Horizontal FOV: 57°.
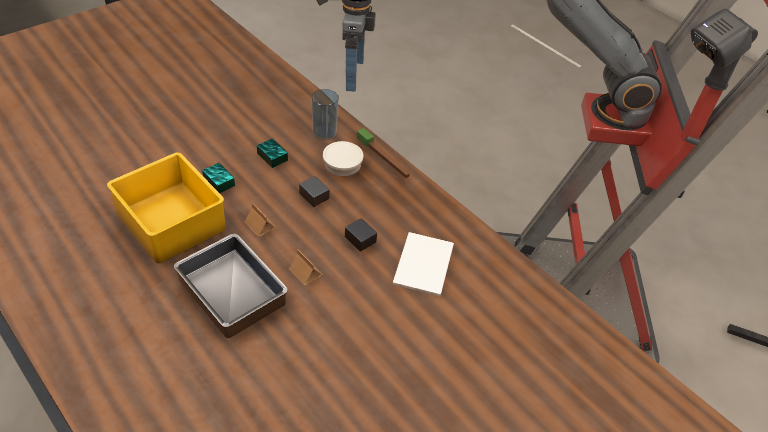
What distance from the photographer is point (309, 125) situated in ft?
6.433

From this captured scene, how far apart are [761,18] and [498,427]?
345.8cm

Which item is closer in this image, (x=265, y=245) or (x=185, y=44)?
(x=265, y=245)

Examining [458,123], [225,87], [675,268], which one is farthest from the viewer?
[458,123]

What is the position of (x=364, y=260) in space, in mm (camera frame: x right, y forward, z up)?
(-45, 1641, -102)

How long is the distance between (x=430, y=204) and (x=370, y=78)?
1975 mm

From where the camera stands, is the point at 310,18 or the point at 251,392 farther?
the point at 310,18

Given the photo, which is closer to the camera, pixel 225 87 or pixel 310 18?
pixel 225 87

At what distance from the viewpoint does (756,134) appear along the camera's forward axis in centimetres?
355.0

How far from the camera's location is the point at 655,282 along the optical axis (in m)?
2.827

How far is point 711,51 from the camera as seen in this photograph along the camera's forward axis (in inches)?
58.92

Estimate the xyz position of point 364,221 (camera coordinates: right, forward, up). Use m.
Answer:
(-0.046, 1.678, -0.013)

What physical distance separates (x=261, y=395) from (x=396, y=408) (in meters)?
0.263

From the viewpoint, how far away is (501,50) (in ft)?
12.807

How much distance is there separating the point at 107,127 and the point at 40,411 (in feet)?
3.261

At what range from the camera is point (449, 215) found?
1762mm

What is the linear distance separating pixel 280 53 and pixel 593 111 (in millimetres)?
2186

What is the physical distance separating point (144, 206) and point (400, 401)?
0.773m

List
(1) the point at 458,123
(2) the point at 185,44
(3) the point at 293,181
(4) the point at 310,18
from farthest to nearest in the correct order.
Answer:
(4) the point at 310,18 > (1) the point at 458,123 > (2) the point at 185,44 > (3) the point at 293,181

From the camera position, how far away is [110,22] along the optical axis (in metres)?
2.236

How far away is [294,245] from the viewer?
5.434ft

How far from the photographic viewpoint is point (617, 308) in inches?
97.58

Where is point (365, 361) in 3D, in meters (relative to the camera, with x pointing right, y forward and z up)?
(-0.038, 1.455, -0.296)
